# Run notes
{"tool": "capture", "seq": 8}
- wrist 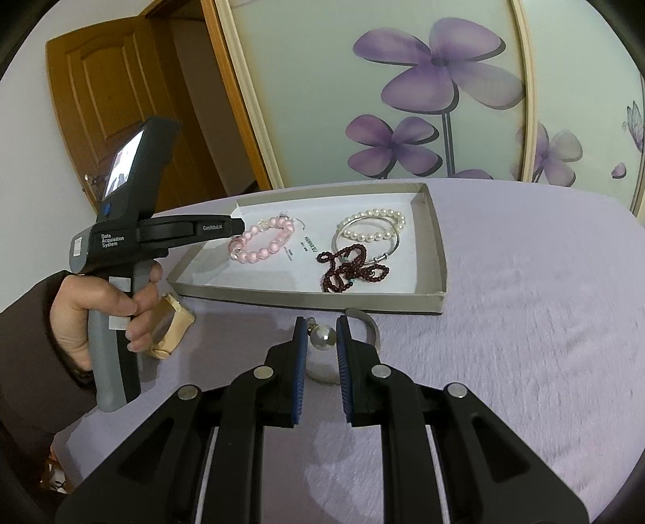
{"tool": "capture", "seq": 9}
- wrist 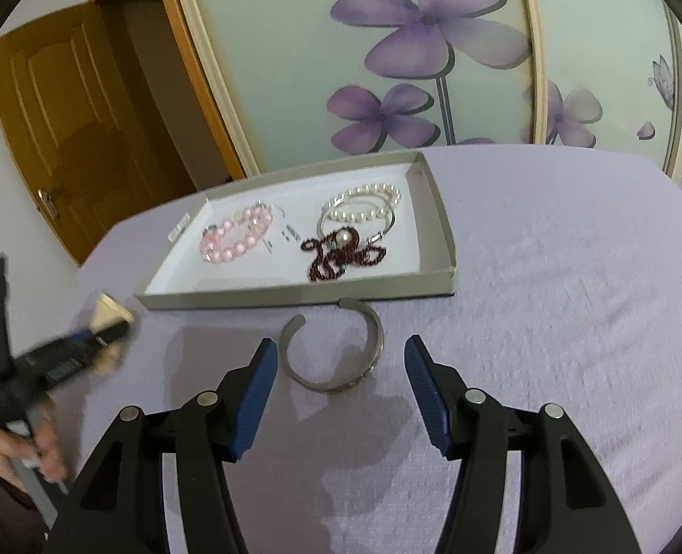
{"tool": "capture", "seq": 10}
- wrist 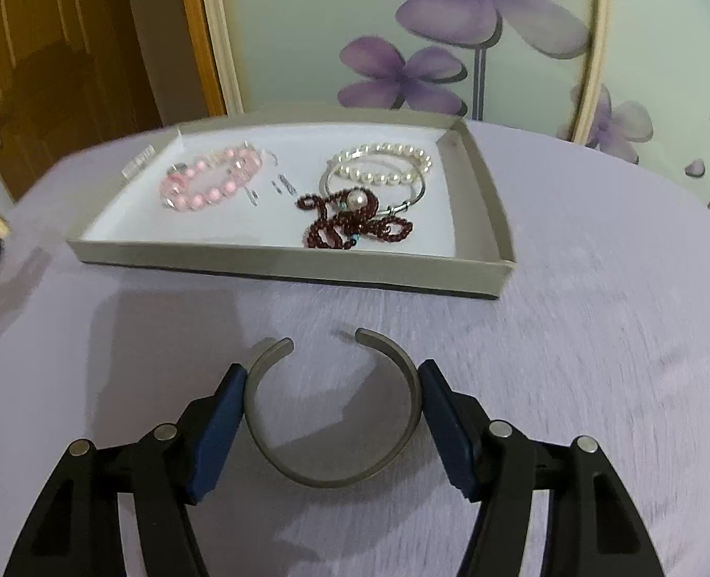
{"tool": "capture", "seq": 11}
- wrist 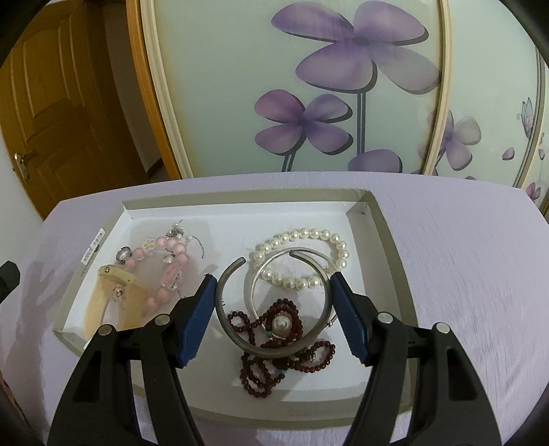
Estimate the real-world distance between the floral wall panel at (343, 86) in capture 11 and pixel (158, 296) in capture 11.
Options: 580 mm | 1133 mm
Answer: 580 mm
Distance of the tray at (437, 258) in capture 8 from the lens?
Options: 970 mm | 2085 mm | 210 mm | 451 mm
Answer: 210 mm
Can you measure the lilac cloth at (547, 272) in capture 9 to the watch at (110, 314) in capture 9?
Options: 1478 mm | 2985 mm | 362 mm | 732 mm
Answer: 362 mm
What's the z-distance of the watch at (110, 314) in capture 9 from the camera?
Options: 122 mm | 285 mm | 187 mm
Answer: 187 mm
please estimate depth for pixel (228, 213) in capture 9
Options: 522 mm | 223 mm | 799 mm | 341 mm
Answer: 341 mm
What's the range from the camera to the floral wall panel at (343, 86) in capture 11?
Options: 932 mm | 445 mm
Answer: 445 mm
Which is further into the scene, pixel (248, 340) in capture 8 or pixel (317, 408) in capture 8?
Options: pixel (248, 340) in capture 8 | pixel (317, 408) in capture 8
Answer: pixel (248, 340) in capture 8
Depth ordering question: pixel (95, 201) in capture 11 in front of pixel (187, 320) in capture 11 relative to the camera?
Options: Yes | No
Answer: No
